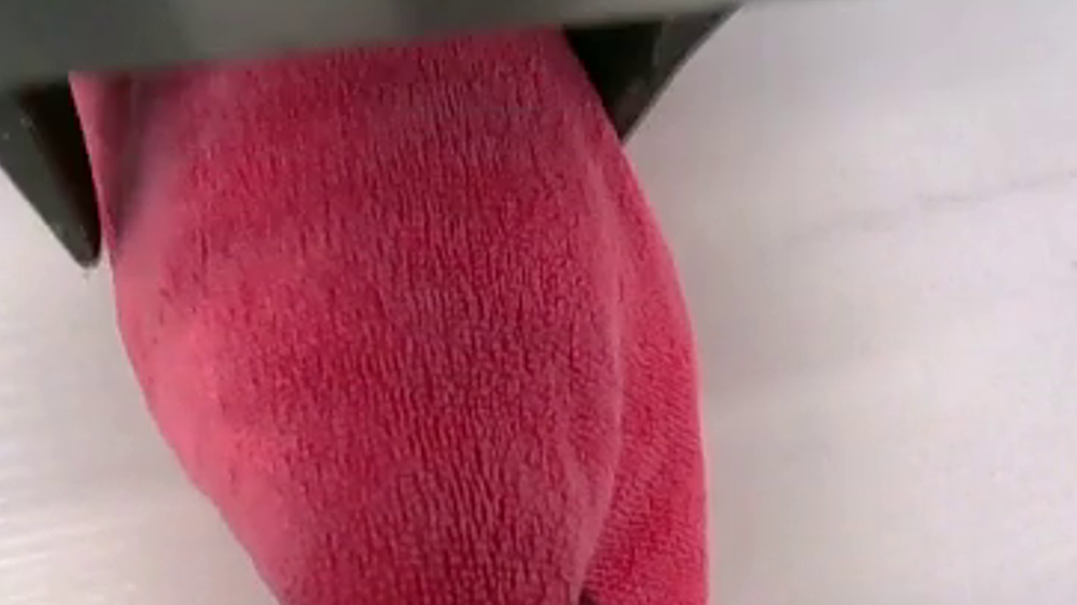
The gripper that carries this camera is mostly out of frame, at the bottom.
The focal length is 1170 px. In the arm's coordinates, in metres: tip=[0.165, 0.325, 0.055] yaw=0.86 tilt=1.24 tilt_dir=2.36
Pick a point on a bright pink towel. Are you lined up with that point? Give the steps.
Bright pink towel: pixel (404, 321)
Spot straight below the gripper: (439, 566)
Gap right in the image ≈ -0.010 m
Gap up in the image ≈ 0.018 m
Image right, in the arm's axes = (cos(yaw), sin(yaw)) = (cos(0.86), sin(0.86)) = (0.652, 0.758)
Image up, in the arm's axes = (-sin(yaw), cos(yaw)) = (-0.758, 0.652)
Move = gap right × image right + gap up × image up = -0.010 × (0.652, 0.758) + 0.018 × (-0.758, 0.652) = (-0.020, 0.004) m
Goal = tip + move = (0.165, 0.325) + (-0.020, 0.004) = (0.145, 0.329) m
Length of the move = √((-0.020)² + 0.004²) = 0.02040 m
Lined up (within 0.02 m)? 0.02040 ≥ 0.02, so no
